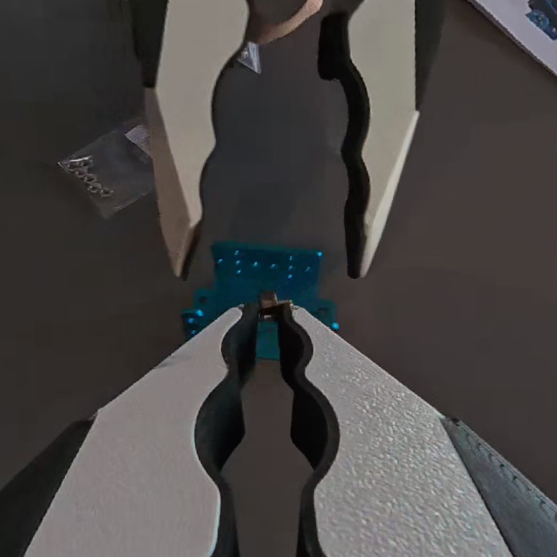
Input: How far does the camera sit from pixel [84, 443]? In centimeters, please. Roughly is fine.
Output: 9 cm
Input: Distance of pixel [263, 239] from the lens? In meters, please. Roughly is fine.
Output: 0.25 m
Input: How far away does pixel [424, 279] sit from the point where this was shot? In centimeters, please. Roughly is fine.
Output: 24 cm
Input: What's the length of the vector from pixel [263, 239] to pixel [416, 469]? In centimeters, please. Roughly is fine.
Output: 18 cm
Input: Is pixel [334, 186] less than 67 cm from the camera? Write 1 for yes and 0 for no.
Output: 1
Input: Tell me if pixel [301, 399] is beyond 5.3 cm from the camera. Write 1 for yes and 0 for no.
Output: 1
